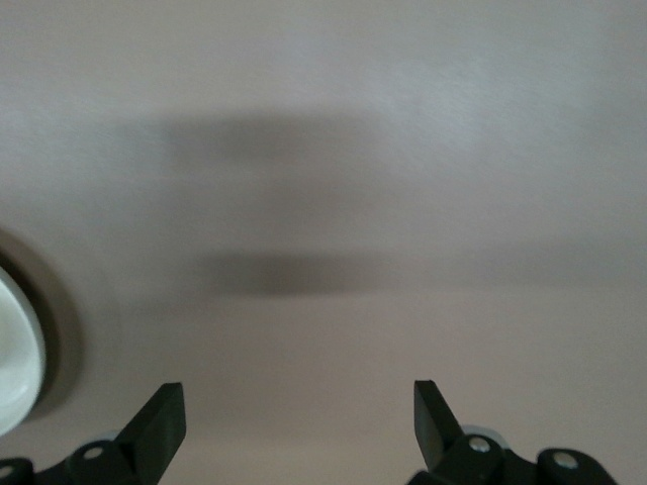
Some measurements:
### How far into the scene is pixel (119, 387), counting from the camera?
~33.3 cm.

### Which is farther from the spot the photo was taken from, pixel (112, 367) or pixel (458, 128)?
Pixel (112, 367).

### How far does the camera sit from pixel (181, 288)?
~30.2 cm.

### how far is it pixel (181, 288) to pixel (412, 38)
~24.0 cm.

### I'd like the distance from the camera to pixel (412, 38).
~24.3 cm.

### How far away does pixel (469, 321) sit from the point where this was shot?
~29.0 cm.

